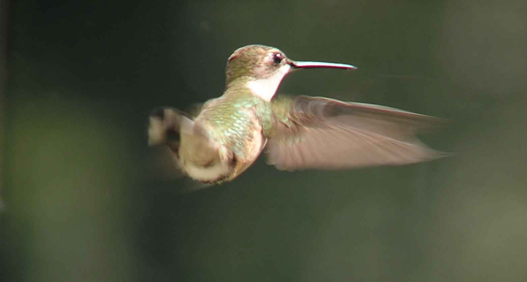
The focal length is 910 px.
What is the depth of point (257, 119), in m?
0.253
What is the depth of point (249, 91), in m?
0.261
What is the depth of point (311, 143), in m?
0.260
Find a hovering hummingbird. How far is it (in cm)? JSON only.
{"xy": [285, 125], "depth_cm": 25.3}
